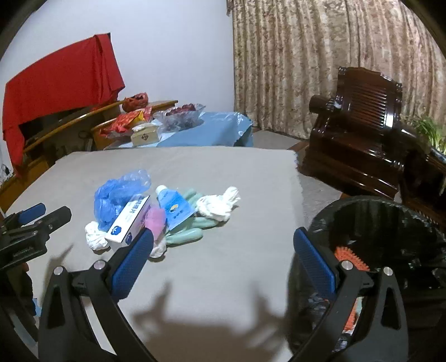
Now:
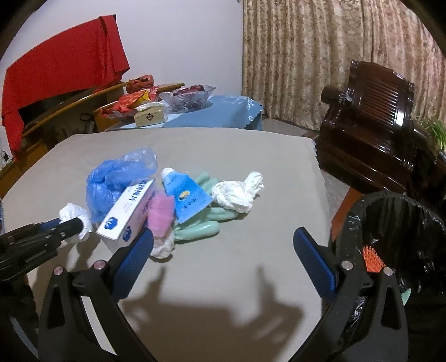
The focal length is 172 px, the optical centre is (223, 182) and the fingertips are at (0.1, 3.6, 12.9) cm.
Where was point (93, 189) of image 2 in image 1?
[99, 204]
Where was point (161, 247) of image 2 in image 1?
[155, 248]
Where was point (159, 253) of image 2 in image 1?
[154, 253]
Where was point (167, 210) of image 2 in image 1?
[159, 220]
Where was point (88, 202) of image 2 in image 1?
[95, 214]
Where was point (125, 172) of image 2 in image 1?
[125, 189]
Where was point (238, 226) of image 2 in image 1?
[219, 232]
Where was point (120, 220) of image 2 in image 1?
[123, 228]
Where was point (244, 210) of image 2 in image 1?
[222, 219]
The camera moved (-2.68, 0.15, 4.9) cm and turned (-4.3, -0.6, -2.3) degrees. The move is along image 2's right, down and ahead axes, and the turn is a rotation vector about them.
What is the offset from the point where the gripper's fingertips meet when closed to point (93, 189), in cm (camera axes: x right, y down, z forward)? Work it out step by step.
Same point in image 1: (99, 204)
Lens distortion: too large to triangulate
Estimated depth ~ 18.3 cm
Right of the camera ~ -17.8 cm
Down from the camera ~ 1.0 cm
From the fingertips = (right, down, depth) - fingertips = (-17.8, 1.0, 18.3) - (0.1, 3.6, 12.9) = (-17.9, -2.6, 5.4) cm
Is that point where the fingertips would close? no
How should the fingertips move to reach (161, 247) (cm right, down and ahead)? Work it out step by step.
Same point in image 1: (155, 248)
Lens distortion: too large to triangulate
Estimated depth ~ 16.0 cm
Right of the camera ~ -6.4 cm
Down from the camera ~ 6.8 cm
From the fingertips = (right, down, depth) - fingertips = (-6.4, 6.8, 16.0) - (0.1, 3.6, 12.9) = (-6.5, 3.2, 3.1) cm
Is that point where the fingertips would close? no
